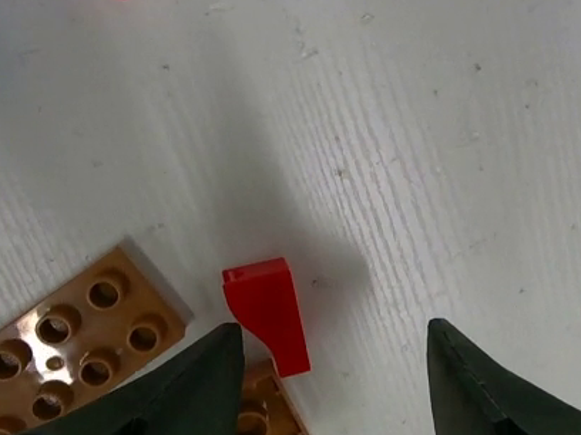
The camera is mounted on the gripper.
camera-to-point at (x=204, y=7) distance = 15.8 cm
brown plate position in the image = (x=53, y=343)
distance from camera to the point at (x=325, y=6) = 16.1 cm
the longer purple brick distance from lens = No longer purple brick in this image
